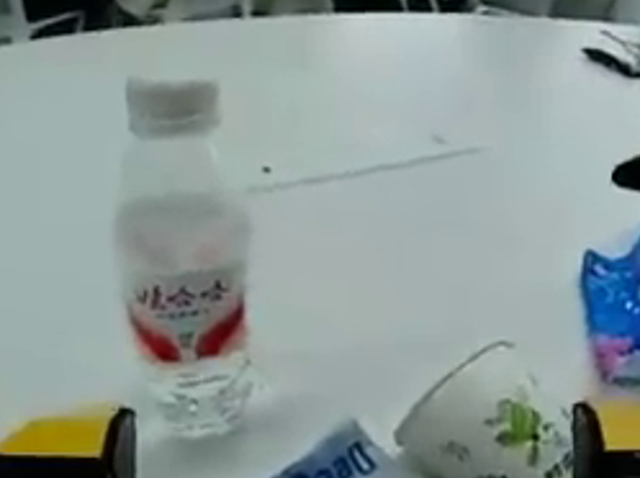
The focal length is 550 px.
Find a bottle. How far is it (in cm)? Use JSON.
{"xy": [183, 222], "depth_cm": 18.3}
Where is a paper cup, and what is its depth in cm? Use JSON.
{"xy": [484, 433], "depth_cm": 19.8}
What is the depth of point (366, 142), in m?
0.561
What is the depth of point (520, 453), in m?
0.190
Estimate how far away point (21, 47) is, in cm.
78.3
